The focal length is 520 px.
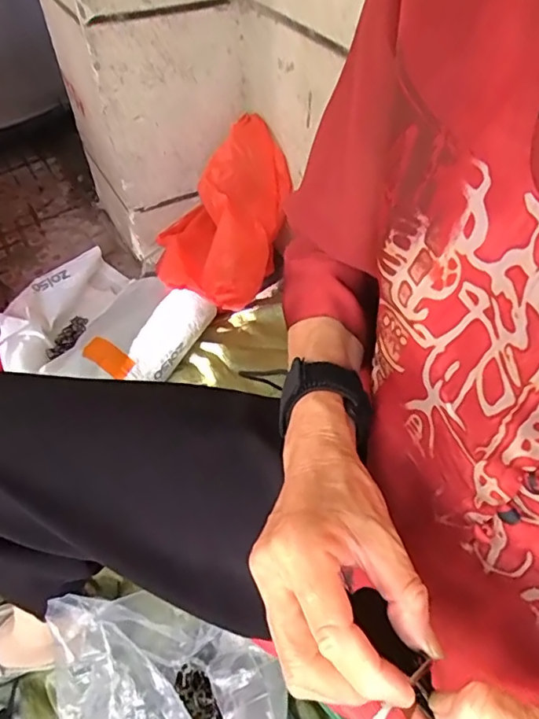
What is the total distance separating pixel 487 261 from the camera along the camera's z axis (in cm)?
21.1

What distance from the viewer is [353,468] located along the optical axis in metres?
0.264

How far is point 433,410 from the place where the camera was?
24.9 centimetres

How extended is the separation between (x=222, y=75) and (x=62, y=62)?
0.959 ft

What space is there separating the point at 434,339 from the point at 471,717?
0.147 metres

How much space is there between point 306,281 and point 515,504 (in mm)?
198

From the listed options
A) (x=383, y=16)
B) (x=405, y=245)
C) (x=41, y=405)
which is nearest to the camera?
(x=383, y=16)

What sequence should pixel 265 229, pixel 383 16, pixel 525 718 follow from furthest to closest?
pixel 265 229 → pixel 383 16 → pixel 525 718

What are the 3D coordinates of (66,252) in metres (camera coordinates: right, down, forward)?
(-0.418, -0.219, 1.079)

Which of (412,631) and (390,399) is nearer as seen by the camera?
(412,631)

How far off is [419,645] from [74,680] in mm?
332

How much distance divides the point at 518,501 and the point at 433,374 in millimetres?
64

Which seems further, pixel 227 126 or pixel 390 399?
pixel 227 126

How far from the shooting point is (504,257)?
20.2 cm

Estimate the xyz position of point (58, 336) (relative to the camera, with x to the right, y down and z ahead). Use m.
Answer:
(-0.361, -0.040, 0.899)

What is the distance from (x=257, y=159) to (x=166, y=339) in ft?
1.036

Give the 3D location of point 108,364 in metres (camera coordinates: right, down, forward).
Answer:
(-0.235, 0.007, 0.769)

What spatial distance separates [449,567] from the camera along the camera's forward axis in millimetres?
277

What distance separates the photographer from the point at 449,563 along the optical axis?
0.276m

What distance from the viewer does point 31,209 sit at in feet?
3.661

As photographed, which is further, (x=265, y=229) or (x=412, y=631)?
(x=265, y=229)

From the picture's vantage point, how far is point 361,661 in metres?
0.202

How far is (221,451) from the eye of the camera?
392 millimetres
